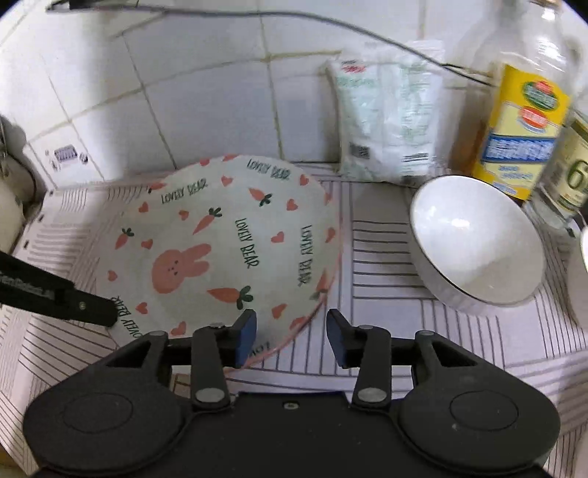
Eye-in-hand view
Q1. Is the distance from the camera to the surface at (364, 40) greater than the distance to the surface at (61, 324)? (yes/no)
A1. no

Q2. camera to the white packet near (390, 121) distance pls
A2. About 21 cm from the camera.

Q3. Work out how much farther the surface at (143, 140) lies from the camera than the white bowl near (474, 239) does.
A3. by 11 cm

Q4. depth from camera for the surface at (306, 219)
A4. 22 cm from the camera.

